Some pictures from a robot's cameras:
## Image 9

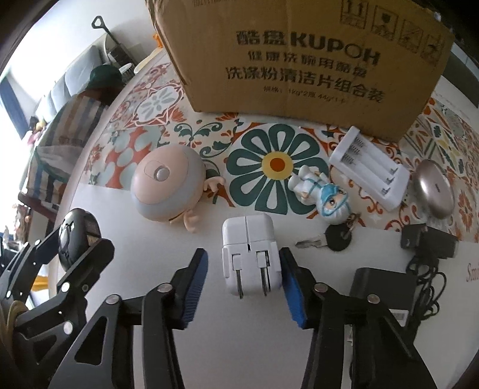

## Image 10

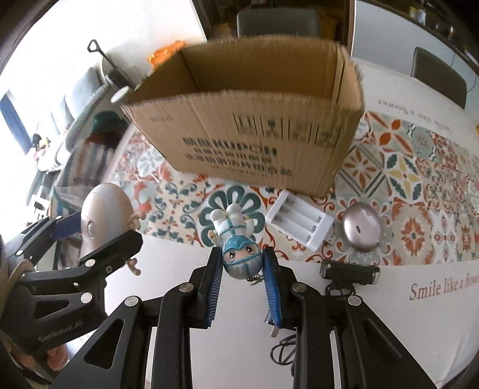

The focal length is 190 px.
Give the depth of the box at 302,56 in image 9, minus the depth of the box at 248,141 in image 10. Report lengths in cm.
-6.3 cm.
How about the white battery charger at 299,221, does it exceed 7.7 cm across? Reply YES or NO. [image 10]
NO.
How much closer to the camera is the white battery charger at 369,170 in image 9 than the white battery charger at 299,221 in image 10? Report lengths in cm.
8.4 cm.
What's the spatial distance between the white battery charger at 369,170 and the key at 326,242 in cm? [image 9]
7.5 cm.
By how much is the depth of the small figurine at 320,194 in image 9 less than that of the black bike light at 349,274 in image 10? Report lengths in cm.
4.6 cm.
